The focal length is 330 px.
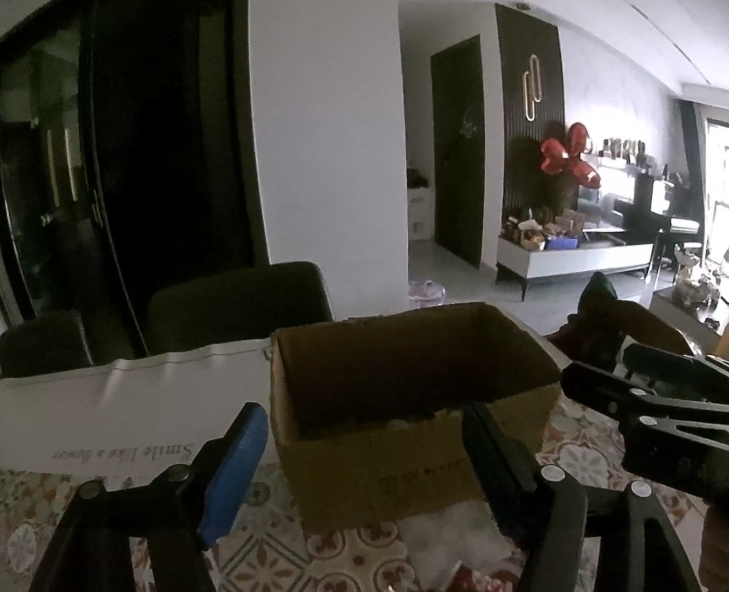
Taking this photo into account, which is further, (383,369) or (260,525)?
(383,369)

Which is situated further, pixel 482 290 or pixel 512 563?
pixel 482 290

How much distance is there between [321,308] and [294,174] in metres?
0.750

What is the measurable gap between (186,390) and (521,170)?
8.385 feet

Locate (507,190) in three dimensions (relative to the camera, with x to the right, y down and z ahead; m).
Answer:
(1.078, -0.811, 2.277)

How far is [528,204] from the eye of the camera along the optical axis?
234.7 centimetres

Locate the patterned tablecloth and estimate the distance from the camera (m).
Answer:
(281, 554), 0.233 m

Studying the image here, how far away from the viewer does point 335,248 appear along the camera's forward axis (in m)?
1.351

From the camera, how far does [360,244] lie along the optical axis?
1.373 metres

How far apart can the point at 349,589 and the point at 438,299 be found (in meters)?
1.662

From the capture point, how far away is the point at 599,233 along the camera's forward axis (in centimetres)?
248.8

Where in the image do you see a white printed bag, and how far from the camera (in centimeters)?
(114, 408), 40.7 centimeters

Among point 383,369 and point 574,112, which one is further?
point 574,112

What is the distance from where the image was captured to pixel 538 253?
2.049m

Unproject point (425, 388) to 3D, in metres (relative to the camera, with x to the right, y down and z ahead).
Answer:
(0.073, 0.109, 0.381)

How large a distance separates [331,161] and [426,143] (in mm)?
2539

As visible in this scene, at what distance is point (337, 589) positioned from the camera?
0.202 m

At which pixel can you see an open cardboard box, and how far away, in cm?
[411,386], 37.5 cm

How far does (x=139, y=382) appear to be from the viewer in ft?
1.556

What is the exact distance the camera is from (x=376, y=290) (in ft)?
4.868
